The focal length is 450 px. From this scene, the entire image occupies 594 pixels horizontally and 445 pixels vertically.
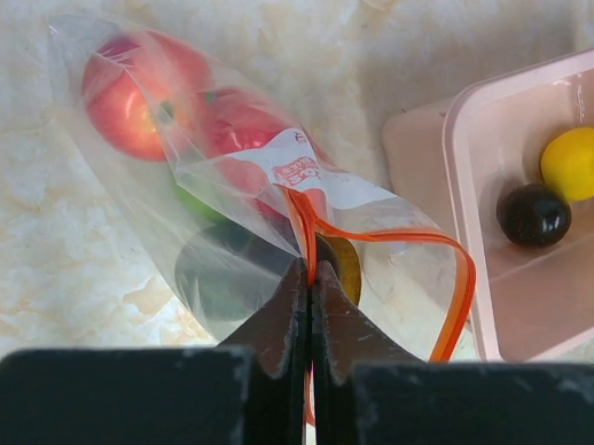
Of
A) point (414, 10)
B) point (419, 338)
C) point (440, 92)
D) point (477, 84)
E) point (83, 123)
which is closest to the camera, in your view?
point (477, 84)

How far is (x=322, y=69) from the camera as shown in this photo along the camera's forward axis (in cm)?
37.9

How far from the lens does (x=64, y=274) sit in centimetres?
35.5

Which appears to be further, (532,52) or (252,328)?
(532,52)

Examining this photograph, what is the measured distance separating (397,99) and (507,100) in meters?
0.125

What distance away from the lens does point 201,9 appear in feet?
1.118

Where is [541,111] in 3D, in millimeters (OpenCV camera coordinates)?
(255, -115, 454)

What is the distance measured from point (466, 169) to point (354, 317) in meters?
0.205

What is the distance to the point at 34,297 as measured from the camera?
13.87 inches

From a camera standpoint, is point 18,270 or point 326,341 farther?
point 18,270

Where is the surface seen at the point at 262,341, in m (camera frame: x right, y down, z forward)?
(-0.006, 0.022, 0.084)

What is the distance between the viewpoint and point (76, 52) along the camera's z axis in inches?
12.52

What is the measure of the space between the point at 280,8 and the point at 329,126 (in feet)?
0.341

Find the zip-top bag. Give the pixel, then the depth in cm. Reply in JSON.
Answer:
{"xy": [126, 209], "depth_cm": 35.2}

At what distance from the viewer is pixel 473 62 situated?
42.0cm

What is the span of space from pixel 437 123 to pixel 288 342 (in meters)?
0.245

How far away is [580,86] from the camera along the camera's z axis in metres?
0.458

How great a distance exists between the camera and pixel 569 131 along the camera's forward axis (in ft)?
1.462
